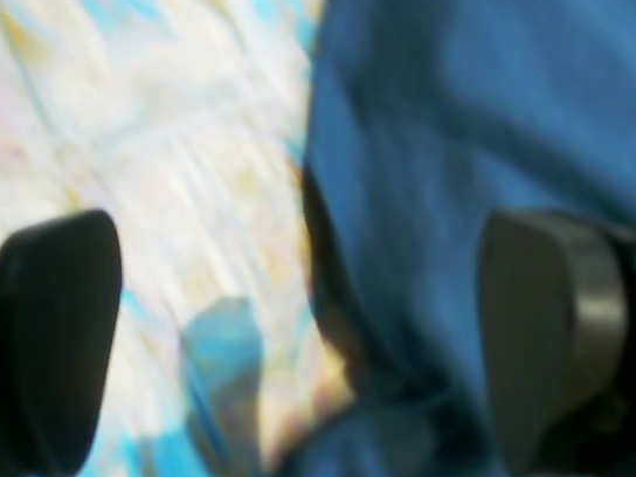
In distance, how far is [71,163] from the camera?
8.67 inches

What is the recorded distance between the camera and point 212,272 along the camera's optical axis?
22.7 centimetres

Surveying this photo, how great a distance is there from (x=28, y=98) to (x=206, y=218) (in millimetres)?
72

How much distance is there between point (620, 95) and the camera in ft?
0.966

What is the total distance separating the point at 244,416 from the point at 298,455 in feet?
0.080

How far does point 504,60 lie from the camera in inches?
10.81

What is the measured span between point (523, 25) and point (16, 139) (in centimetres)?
20.8

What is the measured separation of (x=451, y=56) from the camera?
0.874 ft

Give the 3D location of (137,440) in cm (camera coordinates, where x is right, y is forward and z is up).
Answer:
(-6.1, 21.0, -6.8)

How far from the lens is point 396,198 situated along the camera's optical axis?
0.832ft

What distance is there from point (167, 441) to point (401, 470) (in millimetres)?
87

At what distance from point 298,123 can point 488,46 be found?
9.0cm

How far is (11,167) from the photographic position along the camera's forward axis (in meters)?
0.214

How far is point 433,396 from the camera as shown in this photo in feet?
0.787

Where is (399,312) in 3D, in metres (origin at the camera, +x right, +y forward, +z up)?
(0.031, 0.242, -0.029)

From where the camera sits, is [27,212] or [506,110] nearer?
[27,212]

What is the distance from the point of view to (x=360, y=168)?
25.2 centimetres

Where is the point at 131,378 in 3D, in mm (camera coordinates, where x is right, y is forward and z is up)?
(-63, 212, -48)

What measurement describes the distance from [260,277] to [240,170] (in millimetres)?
40
